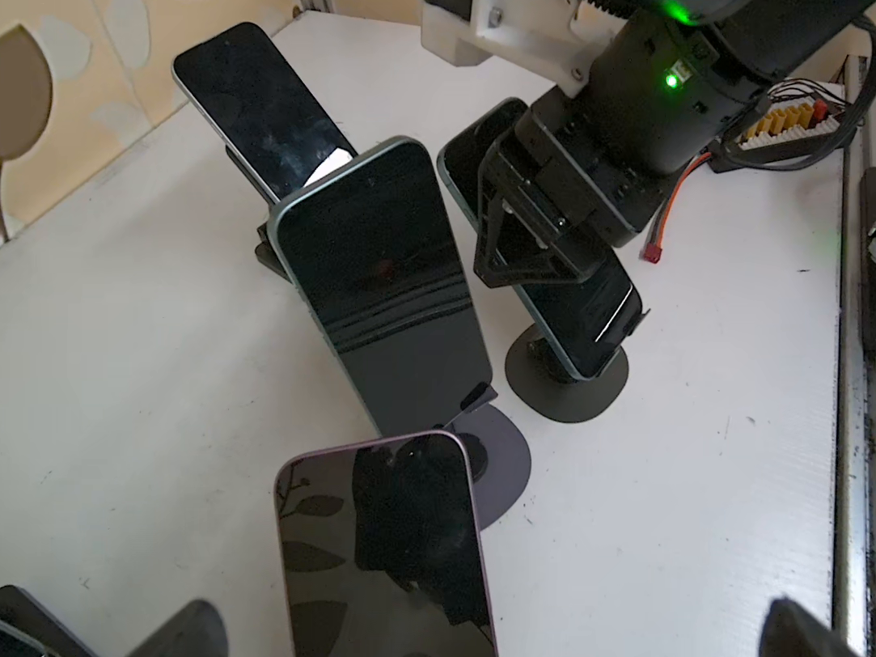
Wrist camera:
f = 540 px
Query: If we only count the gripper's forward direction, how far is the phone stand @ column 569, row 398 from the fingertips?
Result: 238 millimeters
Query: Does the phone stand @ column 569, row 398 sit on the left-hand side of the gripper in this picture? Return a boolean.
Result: false
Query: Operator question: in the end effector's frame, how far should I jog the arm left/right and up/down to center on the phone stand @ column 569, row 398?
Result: right: 50 millimeters / down: 119 millimeters
